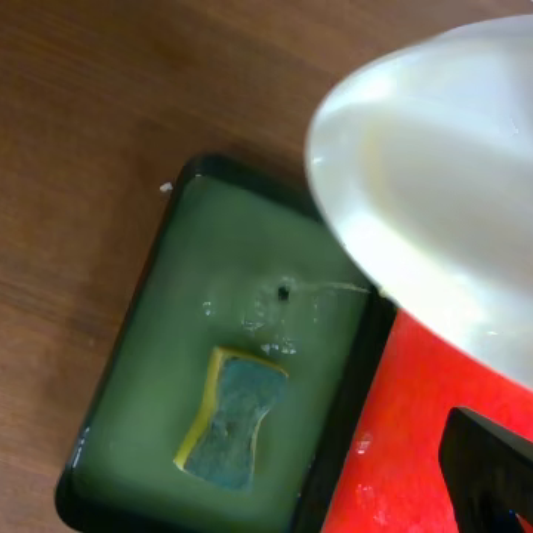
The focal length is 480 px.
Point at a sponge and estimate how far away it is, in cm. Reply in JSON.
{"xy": [245, 385], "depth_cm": 34.5}
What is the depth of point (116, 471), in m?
0.351
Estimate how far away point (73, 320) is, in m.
0.353
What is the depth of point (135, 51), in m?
0.368
